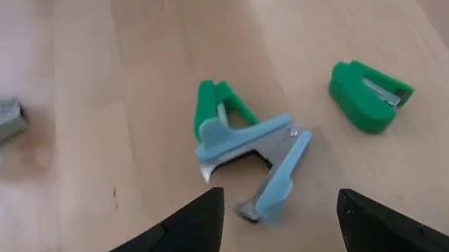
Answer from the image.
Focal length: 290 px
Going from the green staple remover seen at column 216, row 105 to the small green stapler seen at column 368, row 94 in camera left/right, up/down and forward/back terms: 7.5 centimeters right, 0.3 centimeters up and 1.1 centimeters back.
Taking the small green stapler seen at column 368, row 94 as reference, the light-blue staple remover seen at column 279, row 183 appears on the left side in the photo.
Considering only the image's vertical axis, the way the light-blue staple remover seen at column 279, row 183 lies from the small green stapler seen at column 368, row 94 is down.
